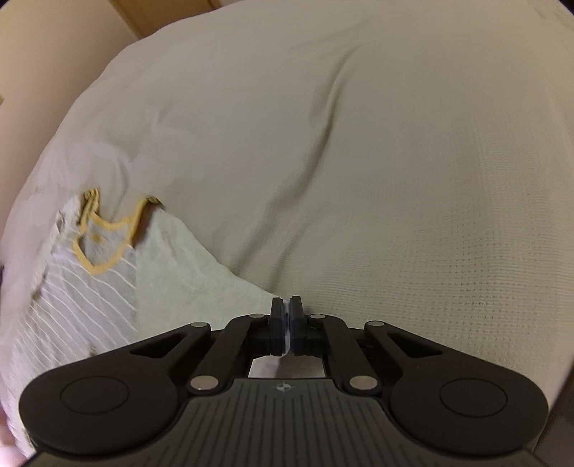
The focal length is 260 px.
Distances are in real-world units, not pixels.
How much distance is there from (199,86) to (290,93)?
0.200 meters

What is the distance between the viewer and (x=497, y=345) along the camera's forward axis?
0.113 meters

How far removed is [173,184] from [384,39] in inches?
12.75

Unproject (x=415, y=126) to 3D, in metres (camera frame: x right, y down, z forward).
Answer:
(0.114, -0.105, 0.195)

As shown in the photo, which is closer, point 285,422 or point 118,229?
point 285,422

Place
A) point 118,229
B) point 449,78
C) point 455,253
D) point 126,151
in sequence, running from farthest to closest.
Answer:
point 126,151
point 118,229
point 449,78
point 455,253

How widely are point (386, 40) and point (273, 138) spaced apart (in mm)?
204

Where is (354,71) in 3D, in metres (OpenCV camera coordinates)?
(0.077, -0.193, 0.240)

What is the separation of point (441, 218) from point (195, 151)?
0.914 ft

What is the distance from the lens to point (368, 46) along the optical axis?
0.811 feet

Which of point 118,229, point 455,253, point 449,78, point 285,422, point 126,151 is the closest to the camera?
point 285,422

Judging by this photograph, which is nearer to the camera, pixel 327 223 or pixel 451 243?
pixel 451 243

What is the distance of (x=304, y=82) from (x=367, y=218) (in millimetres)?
197

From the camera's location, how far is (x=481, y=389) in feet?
0.156

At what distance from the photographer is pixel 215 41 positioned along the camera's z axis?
452 millimetres

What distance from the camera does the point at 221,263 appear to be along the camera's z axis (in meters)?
0.230

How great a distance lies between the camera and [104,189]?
1.173 ft

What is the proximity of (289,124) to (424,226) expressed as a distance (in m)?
0.172

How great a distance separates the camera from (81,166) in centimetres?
43.2

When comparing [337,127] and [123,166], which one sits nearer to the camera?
[337,127]

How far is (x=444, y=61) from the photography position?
202mm

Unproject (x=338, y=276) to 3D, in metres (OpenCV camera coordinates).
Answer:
(0.038, 0.019, 0.182)

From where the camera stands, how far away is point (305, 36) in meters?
0.332
